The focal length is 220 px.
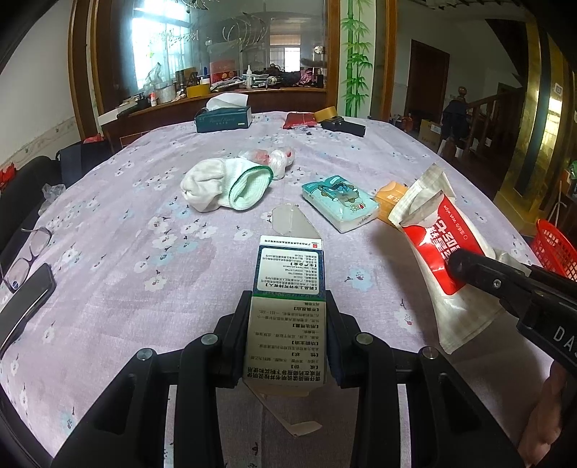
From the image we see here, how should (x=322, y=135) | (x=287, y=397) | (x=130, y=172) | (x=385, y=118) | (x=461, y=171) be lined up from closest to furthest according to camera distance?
(x=287, y=397)
(x=130, y=172)
(x=322, y=135)
(x=385, y=118)
(x=461, y=171)

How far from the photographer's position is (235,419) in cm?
9.3

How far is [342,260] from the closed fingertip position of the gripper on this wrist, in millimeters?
75

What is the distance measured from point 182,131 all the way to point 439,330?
0.724 meters

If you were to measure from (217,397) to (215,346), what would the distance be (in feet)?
0.209

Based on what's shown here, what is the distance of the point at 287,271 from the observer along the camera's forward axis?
0.349 ft

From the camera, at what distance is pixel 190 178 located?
203mm

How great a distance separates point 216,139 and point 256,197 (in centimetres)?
31.8

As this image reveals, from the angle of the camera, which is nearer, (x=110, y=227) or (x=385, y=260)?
(x=385, y=260)

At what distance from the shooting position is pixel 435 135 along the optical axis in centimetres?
255.7

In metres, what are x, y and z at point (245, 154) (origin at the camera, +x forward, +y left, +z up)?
(0.252, 0.051, 0.103)

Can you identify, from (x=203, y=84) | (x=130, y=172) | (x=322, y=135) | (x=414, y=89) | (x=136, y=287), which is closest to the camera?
(x=136, y=287)

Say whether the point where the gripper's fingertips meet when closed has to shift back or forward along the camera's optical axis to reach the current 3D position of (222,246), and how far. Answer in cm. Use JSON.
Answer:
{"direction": "forward", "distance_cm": 7.0}

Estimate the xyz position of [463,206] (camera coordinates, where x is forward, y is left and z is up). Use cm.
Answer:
(25.5, -26.8, 5.0)

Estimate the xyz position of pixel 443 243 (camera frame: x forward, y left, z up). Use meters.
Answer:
(0.115, -0.098, -0.002)

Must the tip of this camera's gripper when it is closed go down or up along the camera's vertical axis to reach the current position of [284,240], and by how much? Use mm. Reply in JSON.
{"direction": "up", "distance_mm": 34}

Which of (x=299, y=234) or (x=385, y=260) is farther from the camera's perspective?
(x=385, y=260)

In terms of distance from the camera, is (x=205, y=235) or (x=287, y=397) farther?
(x=205, y=235)

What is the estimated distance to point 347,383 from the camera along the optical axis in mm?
64

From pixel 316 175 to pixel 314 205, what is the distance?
89mm

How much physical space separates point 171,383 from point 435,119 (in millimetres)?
5130

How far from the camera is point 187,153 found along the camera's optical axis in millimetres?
400

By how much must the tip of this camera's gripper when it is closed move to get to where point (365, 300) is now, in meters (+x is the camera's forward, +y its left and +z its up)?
(0.024, -0.059, -0.011)

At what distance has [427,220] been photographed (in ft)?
0.412

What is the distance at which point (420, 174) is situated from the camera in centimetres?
32.7

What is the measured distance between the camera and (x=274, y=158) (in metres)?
0.284

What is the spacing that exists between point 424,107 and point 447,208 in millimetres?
5044
